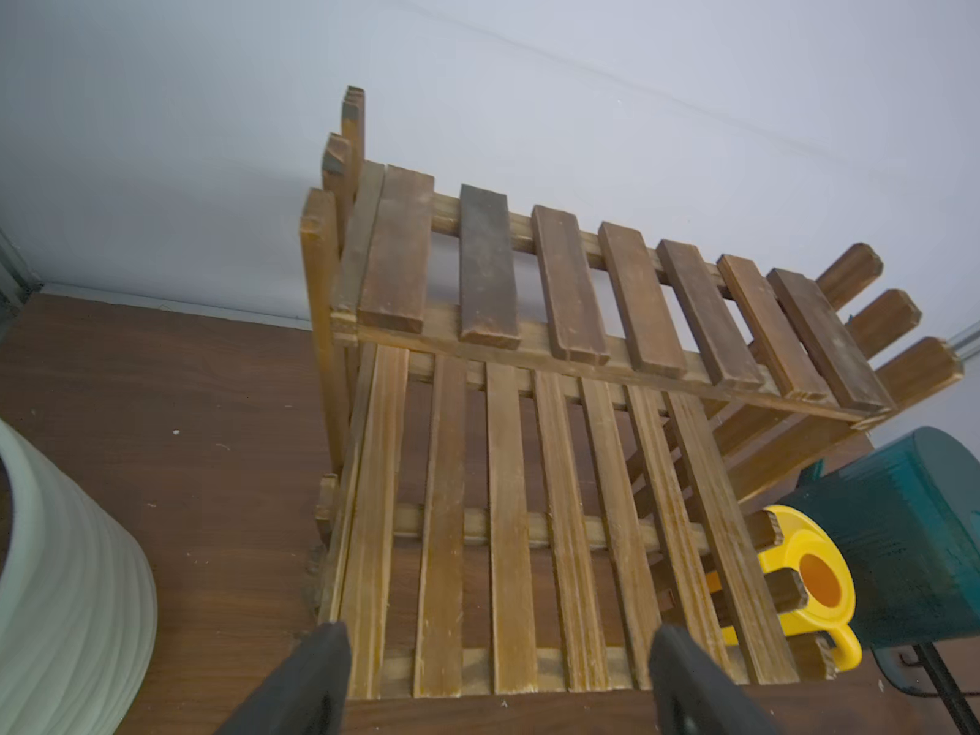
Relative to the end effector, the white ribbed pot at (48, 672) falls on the left.
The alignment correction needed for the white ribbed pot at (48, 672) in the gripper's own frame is 20 centimetres left and 9 centimetres down.
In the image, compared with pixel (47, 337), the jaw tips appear lower.
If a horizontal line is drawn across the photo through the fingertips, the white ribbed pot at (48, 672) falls below it.
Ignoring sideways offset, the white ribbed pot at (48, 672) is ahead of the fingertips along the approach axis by 5 centimetres.
